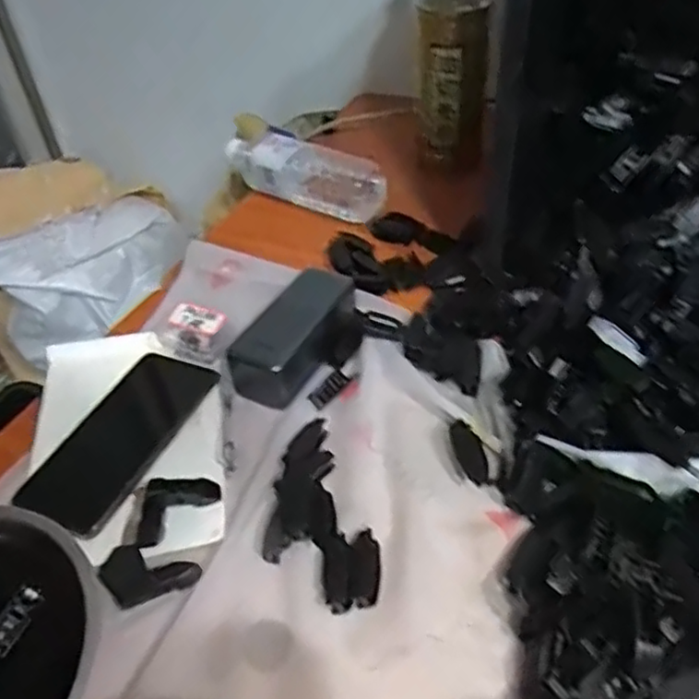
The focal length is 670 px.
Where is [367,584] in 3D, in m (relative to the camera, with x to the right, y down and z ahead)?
(0.012, 0.150, 0.428)

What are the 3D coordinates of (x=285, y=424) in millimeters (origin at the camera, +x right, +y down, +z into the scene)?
(-50, 59, 524)

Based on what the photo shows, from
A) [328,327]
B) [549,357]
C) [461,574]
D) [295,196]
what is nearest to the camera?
[461,574]

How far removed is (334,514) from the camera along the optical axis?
0.457 meters

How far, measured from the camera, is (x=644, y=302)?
1.752ft

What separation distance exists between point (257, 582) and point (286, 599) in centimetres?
2.3

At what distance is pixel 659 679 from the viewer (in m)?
0.360

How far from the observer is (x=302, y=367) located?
0.563 meters

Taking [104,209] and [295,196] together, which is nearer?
[295,196]

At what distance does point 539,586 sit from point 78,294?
965mm

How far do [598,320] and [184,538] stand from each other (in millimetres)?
342

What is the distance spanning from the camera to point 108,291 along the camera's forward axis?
1.175m

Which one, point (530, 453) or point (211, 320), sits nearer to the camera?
point (530, 453)

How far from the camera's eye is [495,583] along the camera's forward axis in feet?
1.407

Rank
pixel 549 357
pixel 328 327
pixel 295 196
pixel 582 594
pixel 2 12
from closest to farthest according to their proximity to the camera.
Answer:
pixel 582 594 → pixel 549 357 → pixel 328 327 → pixel 295 196 → pixel 2 12

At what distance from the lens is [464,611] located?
1.364 ft

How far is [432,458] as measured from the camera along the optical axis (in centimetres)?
49.7

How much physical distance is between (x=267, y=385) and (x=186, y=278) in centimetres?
16.4

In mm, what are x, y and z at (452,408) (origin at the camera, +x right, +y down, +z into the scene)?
(82, 47, 537)

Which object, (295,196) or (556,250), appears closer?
(556,250)

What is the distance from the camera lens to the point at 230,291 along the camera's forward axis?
2.121ft

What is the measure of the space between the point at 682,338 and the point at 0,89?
1.280 metres

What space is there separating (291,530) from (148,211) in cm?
86.3
